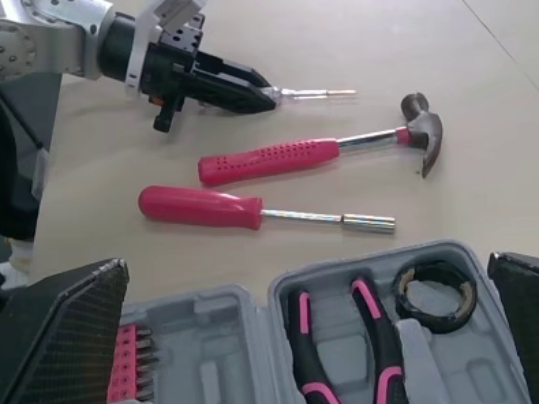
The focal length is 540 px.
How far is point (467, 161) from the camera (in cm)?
39.3
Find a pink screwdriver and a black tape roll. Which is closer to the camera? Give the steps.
Pink screwdriver: pixel (163, 204), depth ≈ 37.7 cm
Black tape roll: pixel (433, 272), depth ≈ 30.1 cm
Compare the depths: 30.1 < 37.7
Closer to the camera: black tape roll
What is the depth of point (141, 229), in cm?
39.7
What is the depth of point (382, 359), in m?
0.267
